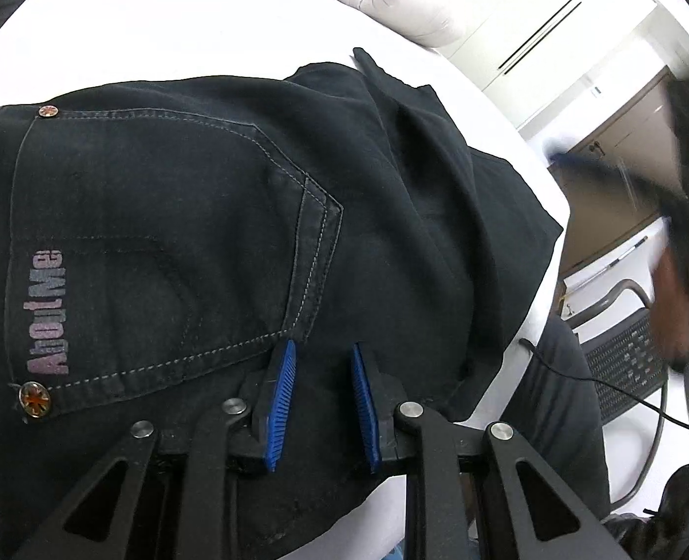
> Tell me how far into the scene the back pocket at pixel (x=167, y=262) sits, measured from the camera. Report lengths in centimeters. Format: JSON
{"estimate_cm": 9.5}
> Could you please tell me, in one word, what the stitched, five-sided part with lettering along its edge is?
Pocket
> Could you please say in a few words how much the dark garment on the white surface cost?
Sorry, the photo can't show that.
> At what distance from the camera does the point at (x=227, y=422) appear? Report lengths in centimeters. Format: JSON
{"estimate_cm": 7.3}
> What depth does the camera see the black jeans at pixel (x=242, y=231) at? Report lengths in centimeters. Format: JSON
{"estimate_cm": 11.5}
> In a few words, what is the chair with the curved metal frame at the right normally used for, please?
Sitting on.
